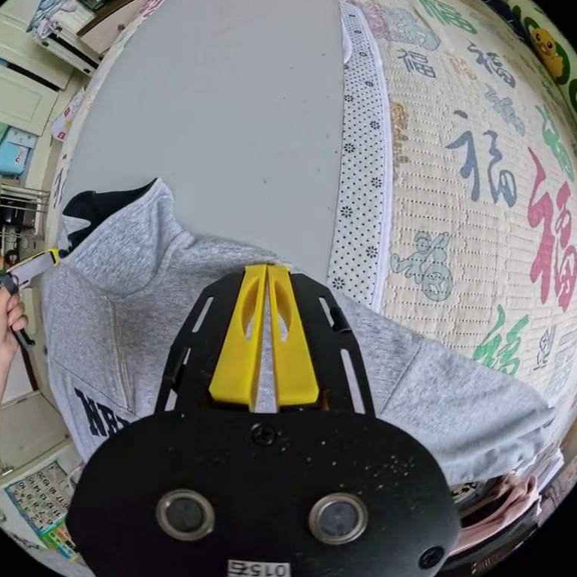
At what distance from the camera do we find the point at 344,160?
249mm

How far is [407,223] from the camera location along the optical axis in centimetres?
25.4

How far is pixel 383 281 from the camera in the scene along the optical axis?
26.4 centimetres

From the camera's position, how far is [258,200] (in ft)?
0.839

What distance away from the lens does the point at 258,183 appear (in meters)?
0.254

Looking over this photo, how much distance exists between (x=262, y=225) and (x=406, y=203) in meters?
0.197

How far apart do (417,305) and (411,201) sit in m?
0.140

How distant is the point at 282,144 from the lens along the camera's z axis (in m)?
0.254

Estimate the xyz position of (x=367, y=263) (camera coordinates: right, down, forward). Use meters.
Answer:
(0.102, -0.031, 0.263)

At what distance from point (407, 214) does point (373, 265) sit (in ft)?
0.284

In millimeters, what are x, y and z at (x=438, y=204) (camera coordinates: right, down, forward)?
(216, -114, 246)

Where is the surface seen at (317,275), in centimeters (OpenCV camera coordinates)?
(3.7, -1.6, 26.5)

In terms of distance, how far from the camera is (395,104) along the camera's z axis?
0.233 meters

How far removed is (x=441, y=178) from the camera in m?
0.241

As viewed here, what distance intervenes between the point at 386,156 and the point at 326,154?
8.7cm

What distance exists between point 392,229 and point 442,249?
81mm

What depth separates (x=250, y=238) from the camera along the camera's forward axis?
0.263 m

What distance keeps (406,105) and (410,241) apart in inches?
8.94
